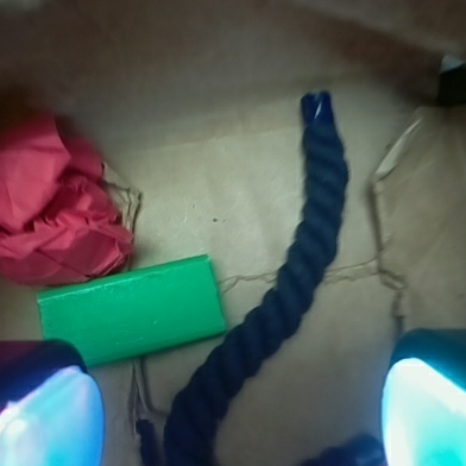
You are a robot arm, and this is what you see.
(1) Which word wrongly describes where the green block at (x=133, y=308) is relative to the red crumpled ball, left or right?
Solution: left
(2) Going sideways from the right border of the picture to the red crumpled ball, would the path cross the green block at (x=133, y=308)'s horizontal position?
Solution: yes
(3) Trimming the image upward from its lower edge, which of the green block at (x=133, y=308) or the red crumpled ball is the first to be trimmed off?
Solution: the green block
